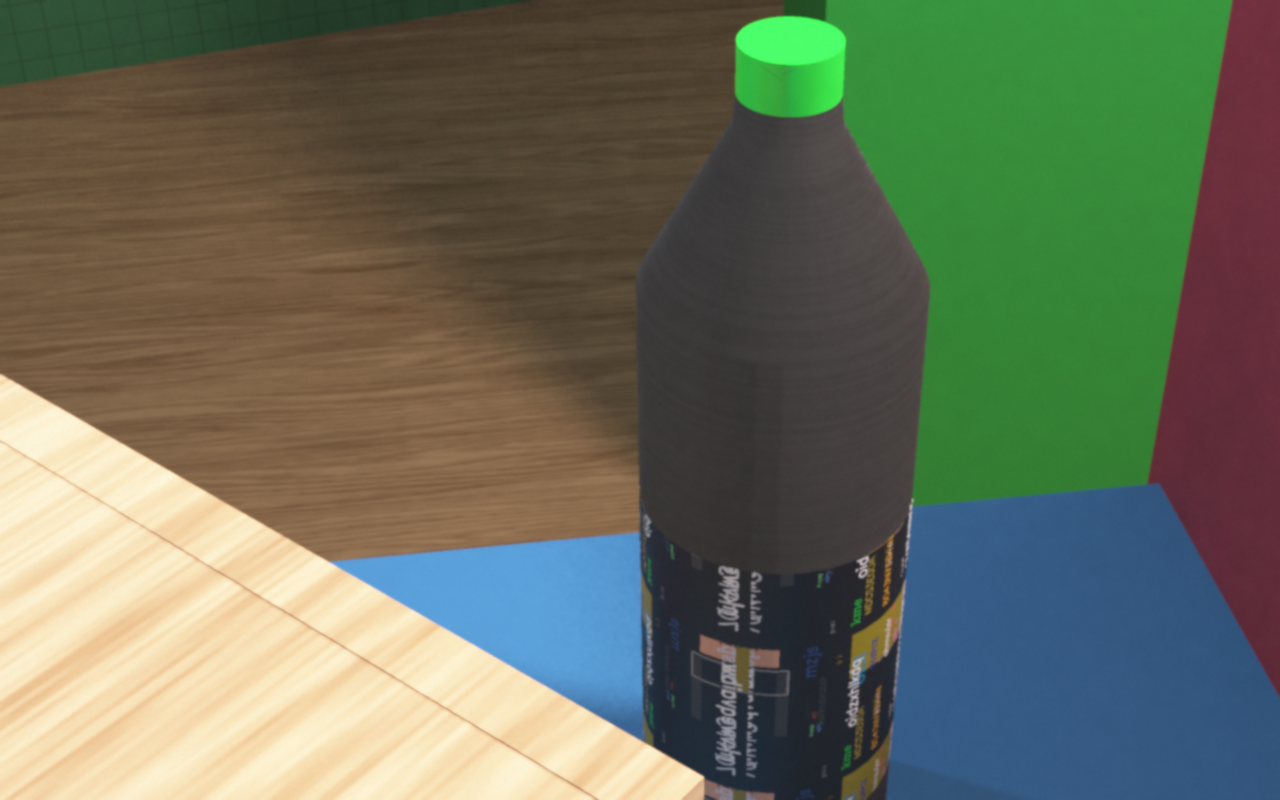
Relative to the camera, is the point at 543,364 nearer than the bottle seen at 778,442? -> No
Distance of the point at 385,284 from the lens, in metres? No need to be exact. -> 2.5 m
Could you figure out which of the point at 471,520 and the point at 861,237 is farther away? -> The point at 471,520
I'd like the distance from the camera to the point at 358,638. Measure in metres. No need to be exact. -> 0.4 m
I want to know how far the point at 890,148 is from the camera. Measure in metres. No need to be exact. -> 1.7 m
